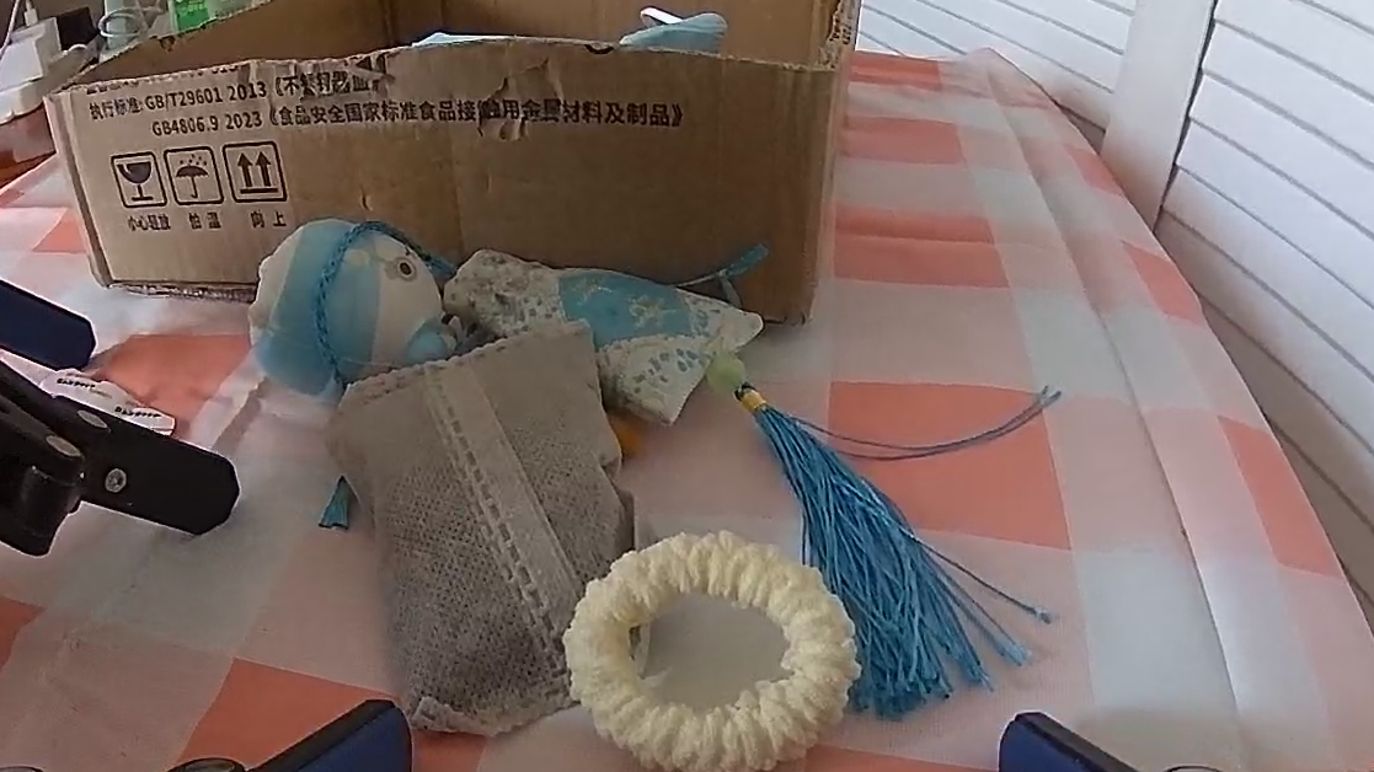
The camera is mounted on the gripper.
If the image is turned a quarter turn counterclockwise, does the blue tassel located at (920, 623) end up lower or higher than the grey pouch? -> higher
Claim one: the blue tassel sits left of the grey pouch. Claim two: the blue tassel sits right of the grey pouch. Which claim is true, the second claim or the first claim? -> the second claim
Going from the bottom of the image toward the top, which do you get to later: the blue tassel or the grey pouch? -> the grey pouch
